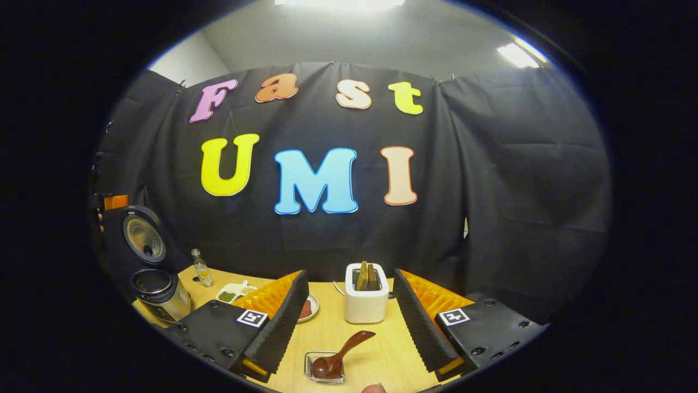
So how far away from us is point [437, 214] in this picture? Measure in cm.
~83.3 centimetres
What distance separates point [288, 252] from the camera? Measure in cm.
~76.3 centimetres
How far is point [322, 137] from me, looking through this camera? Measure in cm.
~78.2 centimetres
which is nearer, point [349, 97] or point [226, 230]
Point [226, 230]
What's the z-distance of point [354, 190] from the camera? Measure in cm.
~80.4 centimetres
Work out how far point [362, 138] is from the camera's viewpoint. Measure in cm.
~81.2 centimetres
